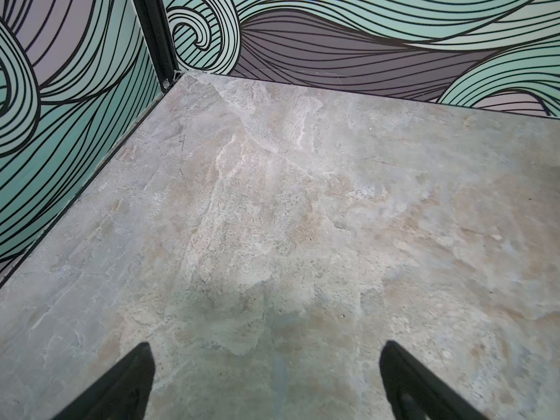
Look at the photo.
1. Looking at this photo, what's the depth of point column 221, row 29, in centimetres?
approximately 36.8 cm
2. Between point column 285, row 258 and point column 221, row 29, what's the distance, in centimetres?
approximately 35.9 cm
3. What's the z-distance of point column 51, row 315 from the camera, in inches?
approximately 6.2 in
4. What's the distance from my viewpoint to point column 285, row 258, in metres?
approximately 0.198 m
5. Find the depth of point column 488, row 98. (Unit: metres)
approximately 0.384 m
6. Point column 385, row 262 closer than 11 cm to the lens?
no
